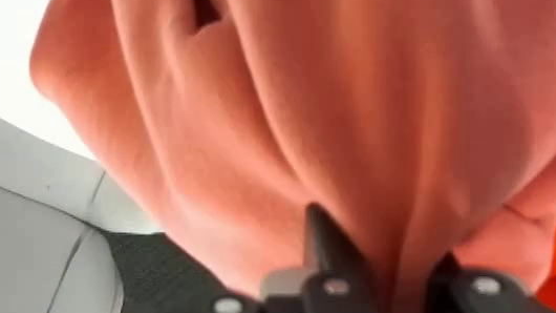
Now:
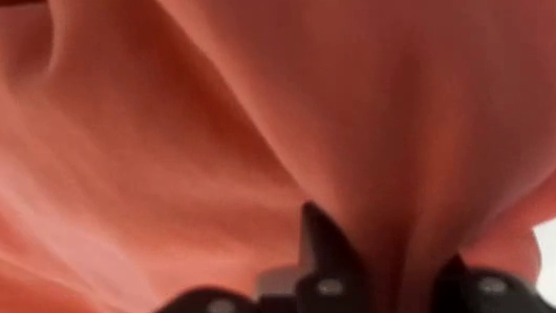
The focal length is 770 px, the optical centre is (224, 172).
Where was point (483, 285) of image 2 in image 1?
on the gripper
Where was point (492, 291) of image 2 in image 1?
on the gripper
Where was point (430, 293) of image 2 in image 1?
on the gripper
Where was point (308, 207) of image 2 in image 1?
on the gripper
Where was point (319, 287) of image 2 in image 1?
on the gripper
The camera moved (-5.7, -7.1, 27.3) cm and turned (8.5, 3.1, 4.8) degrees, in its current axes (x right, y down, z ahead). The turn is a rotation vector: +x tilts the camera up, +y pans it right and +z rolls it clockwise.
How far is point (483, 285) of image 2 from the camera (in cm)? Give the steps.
Match in image 1: it moves with the camera, so can't triangulate
Estimated depth ≈ 13.0 cm
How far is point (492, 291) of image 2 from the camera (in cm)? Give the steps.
Match in image 1: it moves with the camera, so can't triangulate
Estimated depth ≈ 12.7 cm
